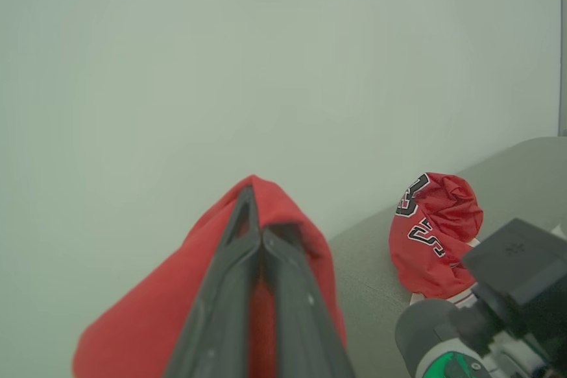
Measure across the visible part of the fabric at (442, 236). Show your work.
Physical size ≈ 13.2 cm
Opposite edges: (390, 229), (471, 240)
Size in the image = √((471 - 390)² + (240 - 229)²) = 82 px
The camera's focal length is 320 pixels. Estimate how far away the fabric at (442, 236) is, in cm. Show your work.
Depth = focal length · physical size / size in the image = 320 · 13.2 / 82 = 51.5 cm
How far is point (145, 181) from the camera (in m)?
0.58
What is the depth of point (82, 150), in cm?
52.2
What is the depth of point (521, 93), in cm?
119.0
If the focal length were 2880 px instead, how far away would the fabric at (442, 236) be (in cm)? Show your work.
Depth = focal length · physical size / size in the image = 2880 · 13.2 / 82 = 463.6 cm
